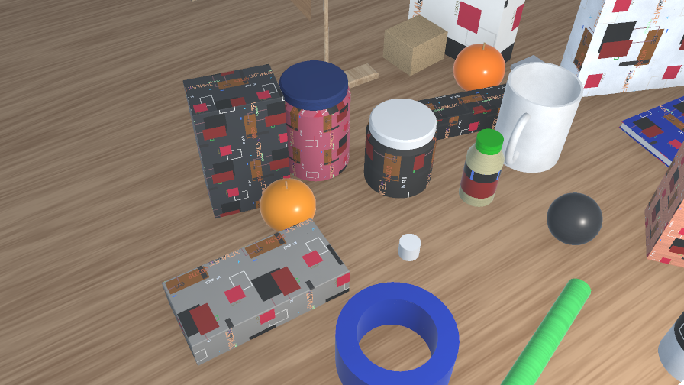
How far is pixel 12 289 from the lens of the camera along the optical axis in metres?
0.660

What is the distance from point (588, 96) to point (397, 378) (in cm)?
55.8

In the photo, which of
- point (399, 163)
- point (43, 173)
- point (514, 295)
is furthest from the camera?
point (43, 173)

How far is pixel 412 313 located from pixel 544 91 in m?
0.365

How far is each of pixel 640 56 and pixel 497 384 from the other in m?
0.530

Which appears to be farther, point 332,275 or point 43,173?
point 43,173

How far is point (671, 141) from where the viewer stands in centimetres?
81.3

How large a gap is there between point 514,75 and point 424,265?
0.881 ft

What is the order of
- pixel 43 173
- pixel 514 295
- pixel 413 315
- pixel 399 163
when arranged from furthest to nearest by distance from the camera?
pixel 43 173 → pixel 399 163 → pixel 514 295 → pixel 413 315

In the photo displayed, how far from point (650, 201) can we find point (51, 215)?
712 millimetres

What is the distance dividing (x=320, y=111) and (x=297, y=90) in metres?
0.035

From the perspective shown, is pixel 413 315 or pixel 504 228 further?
pixel 504 228

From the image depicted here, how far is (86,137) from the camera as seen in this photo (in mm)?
824

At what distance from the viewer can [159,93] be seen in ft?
2.918

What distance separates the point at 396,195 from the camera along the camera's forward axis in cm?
74.3

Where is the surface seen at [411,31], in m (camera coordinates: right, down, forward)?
(0.104, -0.240, 0.916)

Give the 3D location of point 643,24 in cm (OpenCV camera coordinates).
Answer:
(40.0, -22.3, 81.4)

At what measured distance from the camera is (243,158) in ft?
2.217

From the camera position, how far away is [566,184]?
77.4 cm

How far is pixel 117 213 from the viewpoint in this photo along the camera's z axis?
0.734 m

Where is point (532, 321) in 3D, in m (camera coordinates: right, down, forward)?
(0.198, 0.134, 0.639)

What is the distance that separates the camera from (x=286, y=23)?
1019 mm
